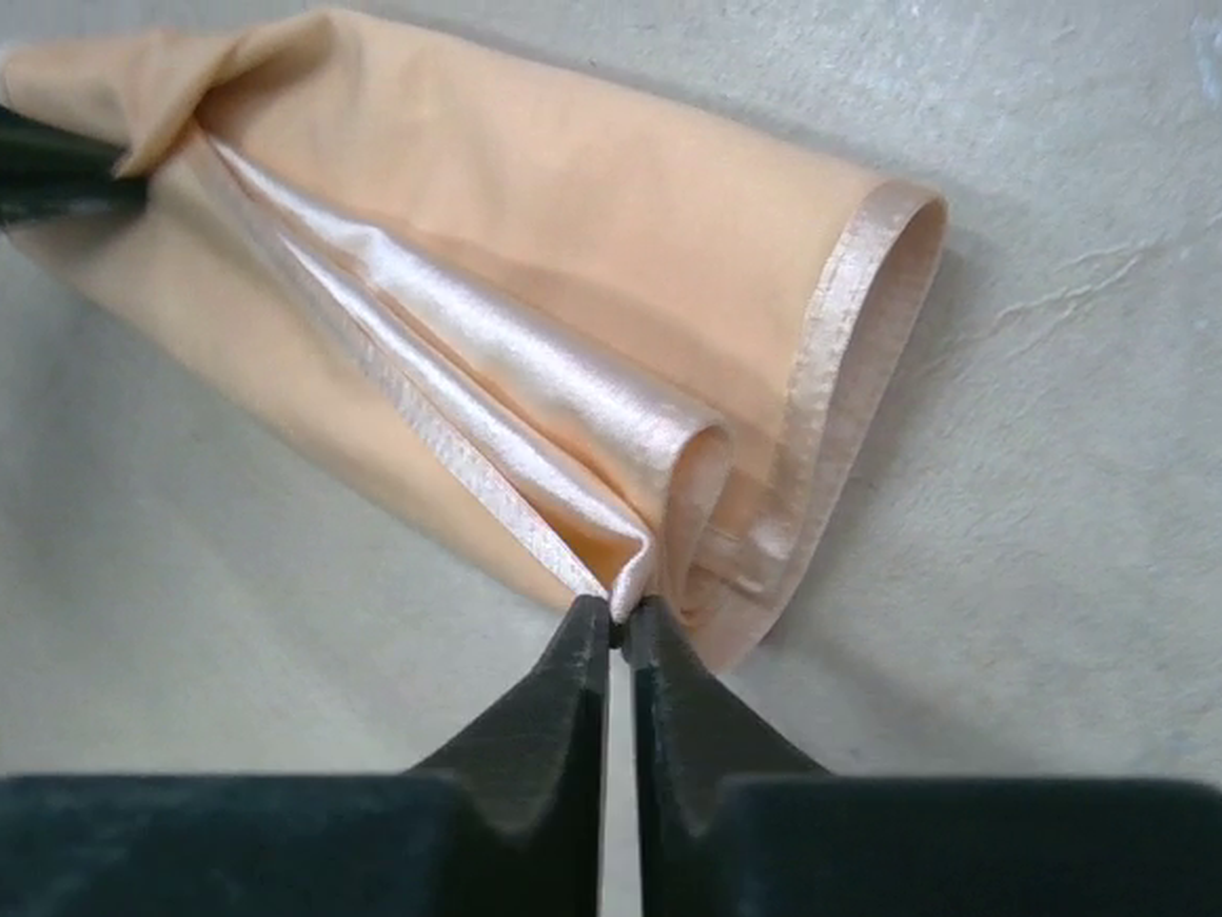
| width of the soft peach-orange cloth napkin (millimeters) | 97 |
